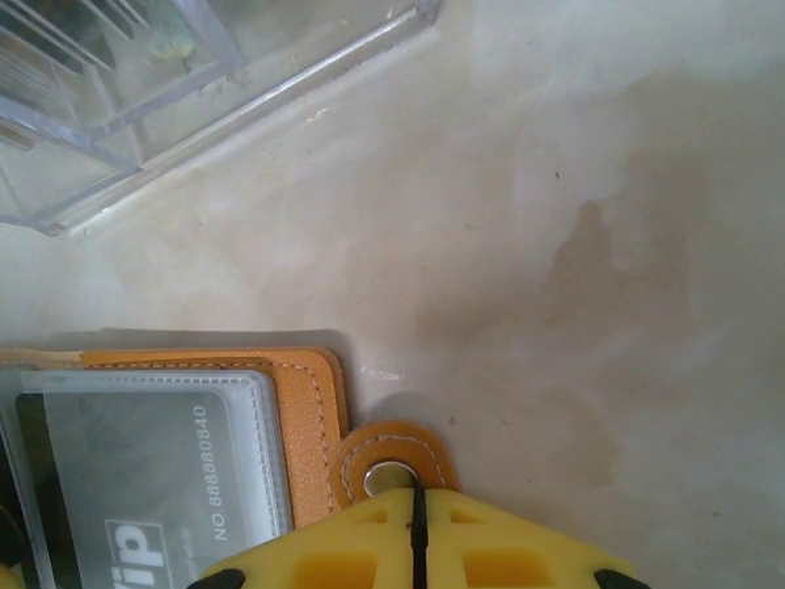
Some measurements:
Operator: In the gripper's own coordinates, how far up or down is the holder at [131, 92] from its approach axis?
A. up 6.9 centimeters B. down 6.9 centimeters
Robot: A
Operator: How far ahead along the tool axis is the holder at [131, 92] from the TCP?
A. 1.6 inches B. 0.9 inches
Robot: A
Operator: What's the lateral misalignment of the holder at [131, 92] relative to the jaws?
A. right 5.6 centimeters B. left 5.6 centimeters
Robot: B
